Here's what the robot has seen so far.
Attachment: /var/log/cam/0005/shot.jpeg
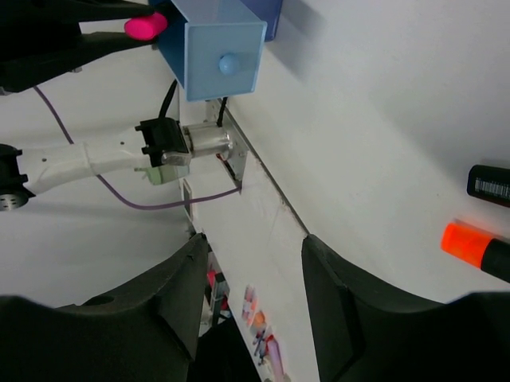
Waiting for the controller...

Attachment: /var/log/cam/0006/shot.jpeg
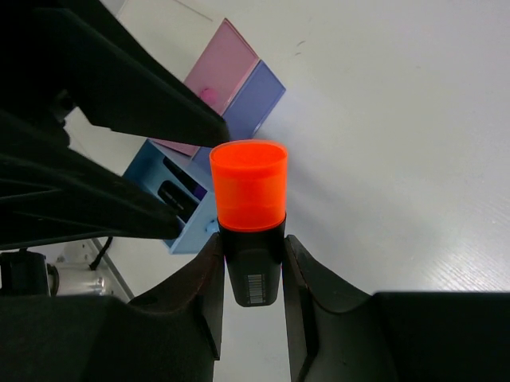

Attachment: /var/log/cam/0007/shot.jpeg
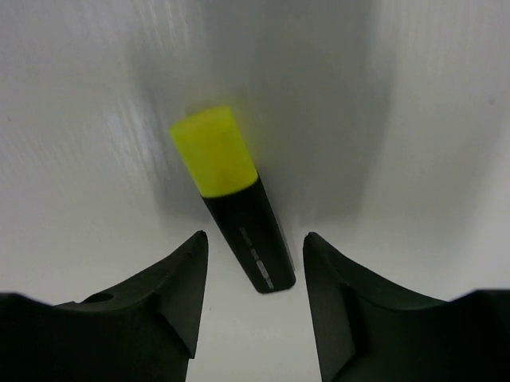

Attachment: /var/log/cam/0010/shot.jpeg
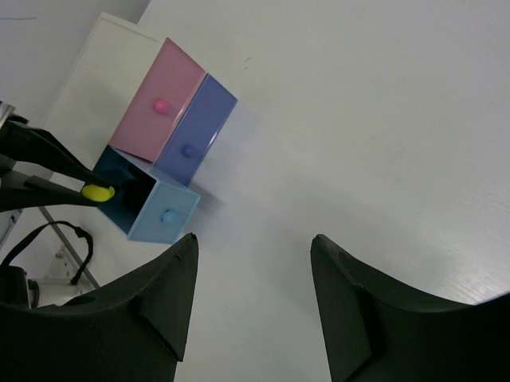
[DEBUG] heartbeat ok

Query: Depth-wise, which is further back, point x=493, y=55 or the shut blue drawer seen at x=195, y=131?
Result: Looks like the shut blue drawer seen at x=195, y=131.
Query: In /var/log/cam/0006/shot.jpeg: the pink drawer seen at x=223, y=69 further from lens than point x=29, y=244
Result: Yes.
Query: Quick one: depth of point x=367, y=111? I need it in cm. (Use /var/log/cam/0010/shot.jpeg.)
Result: That's 40.3 centimetres.
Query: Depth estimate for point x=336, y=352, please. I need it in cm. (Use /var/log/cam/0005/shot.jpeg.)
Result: Approximately 8.4 centimetres.
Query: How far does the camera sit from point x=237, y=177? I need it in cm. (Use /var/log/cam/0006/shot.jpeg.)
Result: Its depth is about 10.5 centimetres.
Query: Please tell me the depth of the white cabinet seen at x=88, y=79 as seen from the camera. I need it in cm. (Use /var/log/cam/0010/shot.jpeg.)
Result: 43.7 centimetres from the camera.
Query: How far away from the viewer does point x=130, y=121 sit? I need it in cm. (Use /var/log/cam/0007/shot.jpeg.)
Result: It's roughly 12.9 centimetres from the lens.
